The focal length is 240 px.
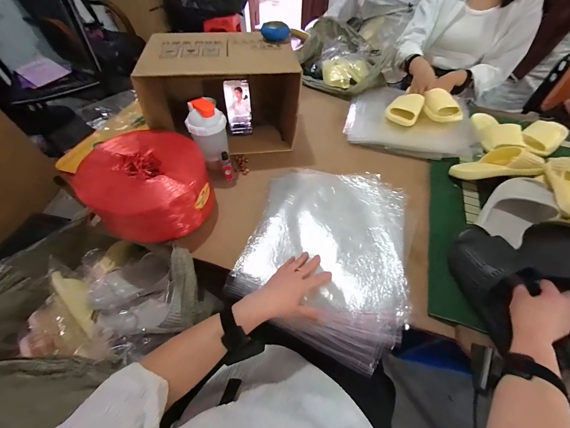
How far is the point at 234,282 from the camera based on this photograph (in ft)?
1.70

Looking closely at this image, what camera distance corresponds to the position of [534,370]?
347 mm

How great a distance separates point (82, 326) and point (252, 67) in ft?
2.37

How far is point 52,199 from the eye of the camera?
1434mm

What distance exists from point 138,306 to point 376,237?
1.893 feet

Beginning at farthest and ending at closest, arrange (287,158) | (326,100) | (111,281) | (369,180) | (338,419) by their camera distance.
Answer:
(326,100) → (287,158) → (369,180) → (111,281) → (338,419)

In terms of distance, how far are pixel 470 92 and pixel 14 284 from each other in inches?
68.43

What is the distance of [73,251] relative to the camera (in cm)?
73.2

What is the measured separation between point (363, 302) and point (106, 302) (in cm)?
55.5

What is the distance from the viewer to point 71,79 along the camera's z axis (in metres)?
1.58

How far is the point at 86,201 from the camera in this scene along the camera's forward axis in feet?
1.83

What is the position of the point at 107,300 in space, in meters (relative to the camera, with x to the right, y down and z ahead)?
(-0.393, 0.191, 0.537)

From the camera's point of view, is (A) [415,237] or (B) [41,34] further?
(B) [41,34]

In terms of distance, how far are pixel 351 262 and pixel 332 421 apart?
0.30 m

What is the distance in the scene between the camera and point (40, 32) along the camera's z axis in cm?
183.5

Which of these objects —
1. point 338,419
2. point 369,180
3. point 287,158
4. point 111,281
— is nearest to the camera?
point 338,419

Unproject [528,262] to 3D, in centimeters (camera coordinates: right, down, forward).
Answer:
(48.3, 9.7, 48.0)

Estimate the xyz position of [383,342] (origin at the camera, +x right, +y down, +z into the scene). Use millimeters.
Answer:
(183, 239, 451)

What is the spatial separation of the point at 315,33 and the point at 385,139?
82.5 cm

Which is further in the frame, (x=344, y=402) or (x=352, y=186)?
(x=352, y=186)

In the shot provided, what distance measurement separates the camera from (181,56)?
62.9 centimetres

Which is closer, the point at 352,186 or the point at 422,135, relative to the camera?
the point at 352,186

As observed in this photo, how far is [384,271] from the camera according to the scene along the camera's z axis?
0.52 meters
